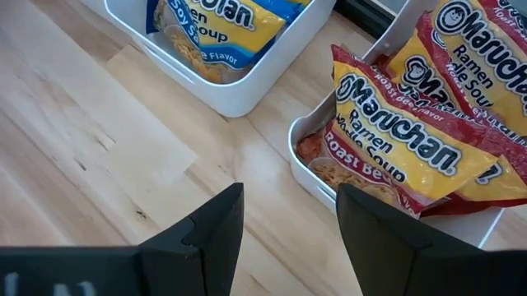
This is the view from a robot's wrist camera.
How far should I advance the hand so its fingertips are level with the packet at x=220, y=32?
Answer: 11.5 cm
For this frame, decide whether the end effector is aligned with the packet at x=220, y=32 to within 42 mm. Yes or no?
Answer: No
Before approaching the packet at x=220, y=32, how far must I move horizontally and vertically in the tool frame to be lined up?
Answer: 4.5 cm left, 6.8 cm up
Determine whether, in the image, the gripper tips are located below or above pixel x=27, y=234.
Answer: Above
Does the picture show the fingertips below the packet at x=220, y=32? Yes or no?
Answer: Yes
